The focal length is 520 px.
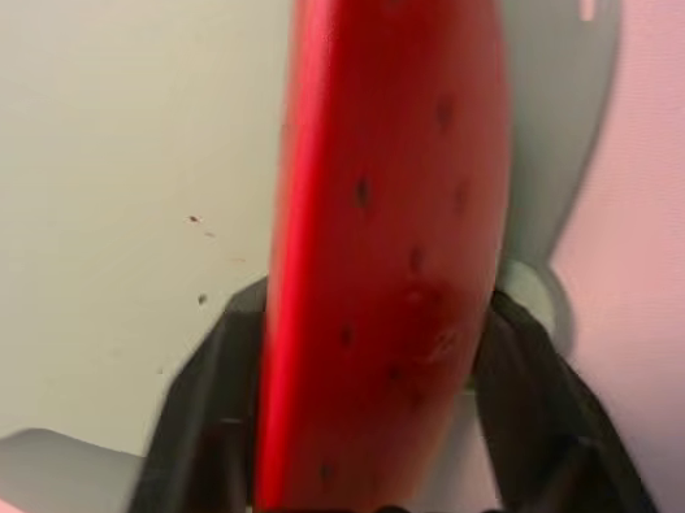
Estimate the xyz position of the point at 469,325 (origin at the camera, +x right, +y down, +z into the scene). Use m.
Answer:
(0.025, 0.014, 0.102)

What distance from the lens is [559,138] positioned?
0.412 ft

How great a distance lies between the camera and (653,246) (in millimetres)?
126

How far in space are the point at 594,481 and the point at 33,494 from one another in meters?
0.160

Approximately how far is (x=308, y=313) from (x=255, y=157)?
0.075 metres

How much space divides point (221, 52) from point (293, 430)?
102 millimetres

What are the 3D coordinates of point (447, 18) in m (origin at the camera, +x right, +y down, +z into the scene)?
(0.015, -0.034, 0.074)

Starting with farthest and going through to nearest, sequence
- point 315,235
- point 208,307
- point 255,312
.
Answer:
point 208,307 → point 255,312 → point 315,235

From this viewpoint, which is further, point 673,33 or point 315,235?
point 673,33

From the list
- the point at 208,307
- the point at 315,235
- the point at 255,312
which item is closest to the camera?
the point at 315,235

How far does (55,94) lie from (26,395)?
0.292 feet

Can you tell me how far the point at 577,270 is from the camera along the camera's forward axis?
0.129 meters

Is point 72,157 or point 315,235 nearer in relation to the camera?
point 315,235

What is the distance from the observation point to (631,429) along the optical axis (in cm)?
13.2

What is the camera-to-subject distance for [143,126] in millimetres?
138

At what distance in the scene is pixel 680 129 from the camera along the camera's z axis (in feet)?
0.402

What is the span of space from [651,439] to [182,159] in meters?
0.143

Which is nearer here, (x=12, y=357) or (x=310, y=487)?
(x=310, y=487)

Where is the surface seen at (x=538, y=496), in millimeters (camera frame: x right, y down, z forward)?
(34, 42, 88)

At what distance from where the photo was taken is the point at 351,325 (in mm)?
76

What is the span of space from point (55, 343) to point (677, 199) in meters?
0.171

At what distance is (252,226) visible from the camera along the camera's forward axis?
13.5 cm

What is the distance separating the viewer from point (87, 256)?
0.471 feet
